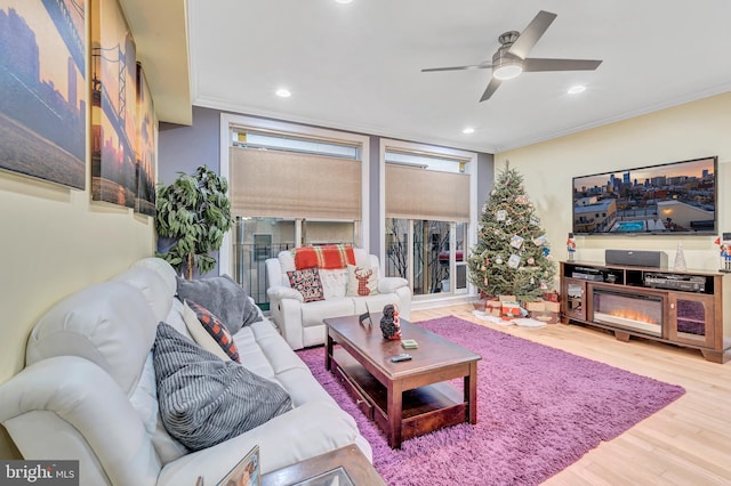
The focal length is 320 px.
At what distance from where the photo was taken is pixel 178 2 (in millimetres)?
1744

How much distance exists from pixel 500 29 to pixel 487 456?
2.77 m

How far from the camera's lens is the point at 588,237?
4383 mm

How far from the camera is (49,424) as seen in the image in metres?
0.64

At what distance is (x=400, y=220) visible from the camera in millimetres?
5074

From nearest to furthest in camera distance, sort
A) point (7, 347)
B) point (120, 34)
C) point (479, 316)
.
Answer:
1. point (7, 347)
2. point (120, 34)
3. point (479, 316)

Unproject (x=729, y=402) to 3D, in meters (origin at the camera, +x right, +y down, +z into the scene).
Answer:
(2.51, 1.10, 2.22)

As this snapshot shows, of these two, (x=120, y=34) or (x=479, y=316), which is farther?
(x=479, y=316)

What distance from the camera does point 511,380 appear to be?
2521mm

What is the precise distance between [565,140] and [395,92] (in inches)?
113

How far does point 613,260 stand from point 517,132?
7.23 feet

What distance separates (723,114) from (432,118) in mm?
2924

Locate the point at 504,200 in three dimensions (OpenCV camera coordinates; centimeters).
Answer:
(205, -63, 475)

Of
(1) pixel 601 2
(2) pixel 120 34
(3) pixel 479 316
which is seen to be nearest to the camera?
(2) pixel 120 34

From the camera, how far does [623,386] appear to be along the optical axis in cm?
244

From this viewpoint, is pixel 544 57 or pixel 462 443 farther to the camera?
pixel 544 57

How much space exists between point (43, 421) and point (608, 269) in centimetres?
468

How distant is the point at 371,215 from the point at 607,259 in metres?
2.98

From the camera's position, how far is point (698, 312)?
3.05 m

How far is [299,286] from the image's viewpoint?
3500mm

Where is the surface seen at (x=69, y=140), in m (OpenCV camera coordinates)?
(-0.90, -0.31, 0.98)

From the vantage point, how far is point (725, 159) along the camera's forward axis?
3.24 metres

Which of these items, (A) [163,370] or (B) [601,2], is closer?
(A) [163,370]
